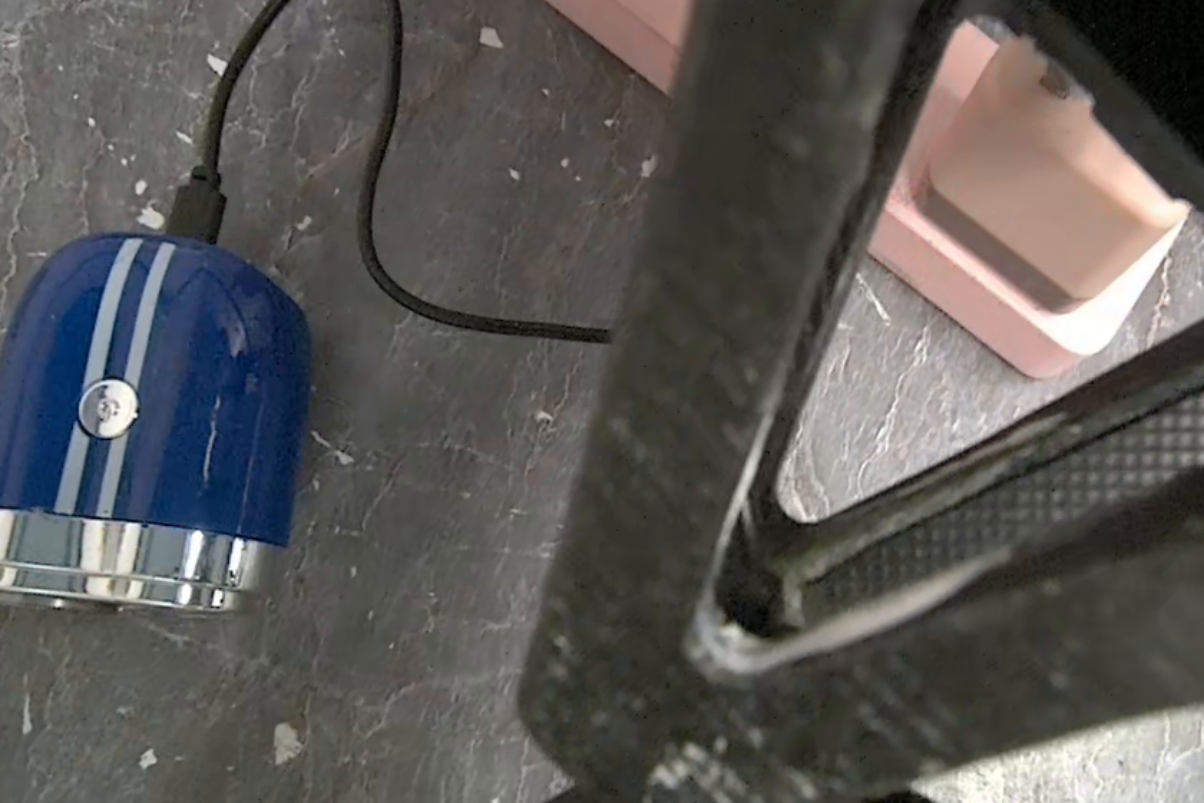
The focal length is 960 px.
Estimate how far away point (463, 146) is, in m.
0.222
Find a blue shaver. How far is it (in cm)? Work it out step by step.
Position in the image: (158, 357)
Edge pixels: (115, 604), (172, 236)
Size in pixels = sqrt((172 - 115)^2 + (604 - 236)^2) = 372 px
Actual size ≈ 6.6 cm
Depth = focal length * actual size / size in pixels = 960 * 6.6 / 372 = 17.0 cm
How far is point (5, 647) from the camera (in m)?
0.199
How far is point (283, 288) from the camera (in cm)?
21.4
